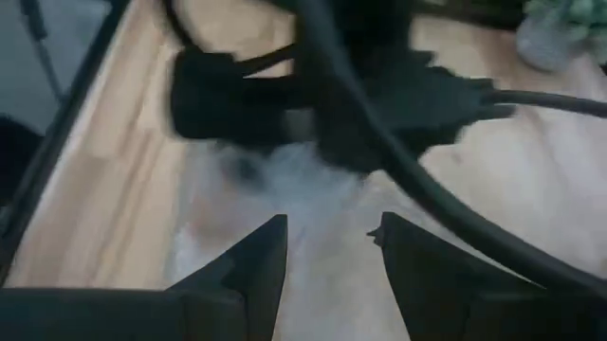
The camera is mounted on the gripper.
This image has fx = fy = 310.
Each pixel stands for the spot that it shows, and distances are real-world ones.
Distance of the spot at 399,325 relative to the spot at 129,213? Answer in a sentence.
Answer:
The straight-line distance between the spot at 129,213 and the spot at 399,325 is 24.9 centimetres.
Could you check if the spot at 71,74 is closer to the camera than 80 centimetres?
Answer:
Yes.
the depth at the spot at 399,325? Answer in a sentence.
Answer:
Seen from the camera, the spot at 399,325 lies at a depth of 25.5 centimetres.
